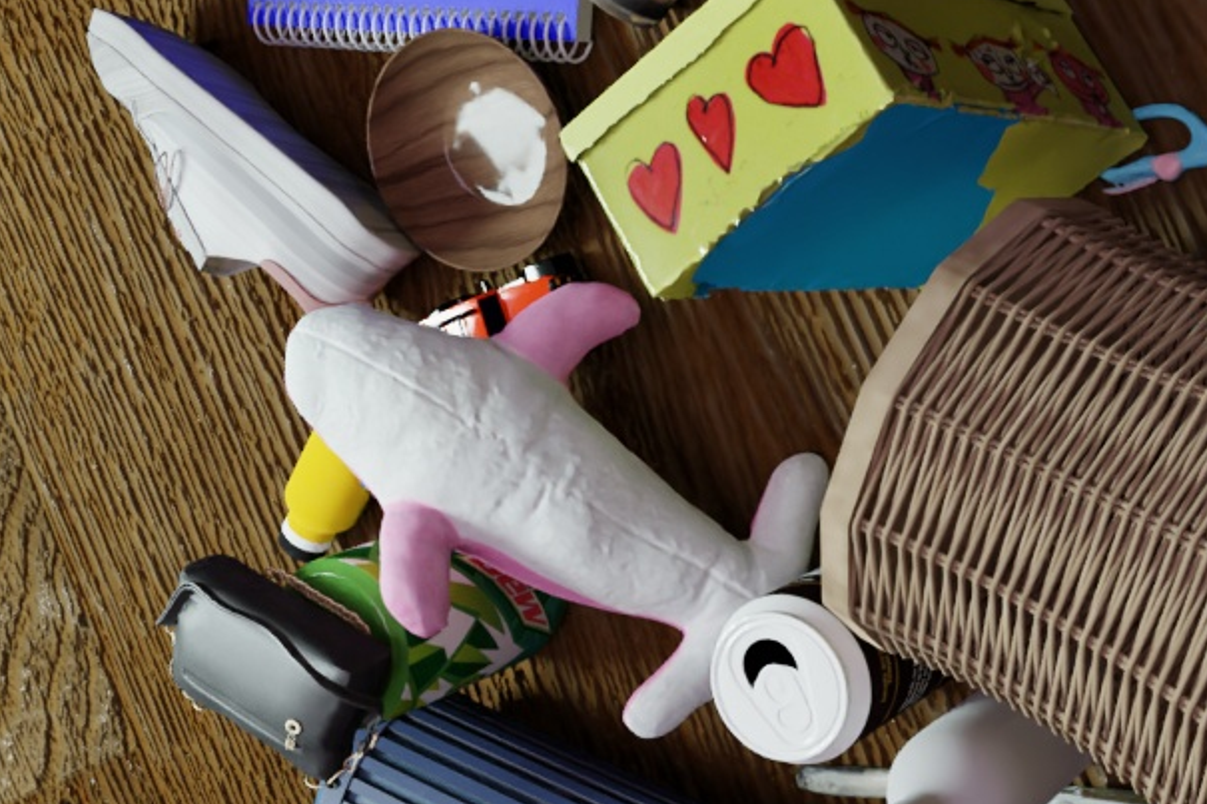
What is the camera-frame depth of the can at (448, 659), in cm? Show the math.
Edges: (382, 695), (567, 609)
Actual size across the line of sight ≈ 10.1 cm
Size in the image = sqrt((567 - 382)^2 + (695 - 609)^2) = 204 px
Focal length ≈ 1830 px
Distance = focal length * actual size / size in the image = 1830 * 10.1 / 204 = 90.6 cm
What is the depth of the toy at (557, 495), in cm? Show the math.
Edges: (288, 339), (803, 571)
Actual size across the line of sight ≈ 26.7 cm
Size in the image = sqrt((803 - 288)^2 + (571 - 339)^2) = 565 px
Distance = focal length * actual size / size in the image = 1830 * 26.7 / 565 = 86.5 cm
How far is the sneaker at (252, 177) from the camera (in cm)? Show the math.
Edges: (87, 22), (390, 281)
Actual size across the line of sight ≈ 21.1 cm
Size in the image = sqrt((390 - 87)^2 + (281 - 22)^2) = 399 px
Distance = focal length * actual size / size in the image = 1830 * 21.1 / 399 = 96.8 cm
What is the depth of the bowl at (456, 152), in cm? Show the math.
Edges: (466, 30), (466, 272)
Actual size across the line of sight ≈ 11.9 cm
Size in the image = 272 - 30 = 242 px
Distance = focal length * actual size / size in the image = 1830 * 11.9 / 242 = 90.0 cm
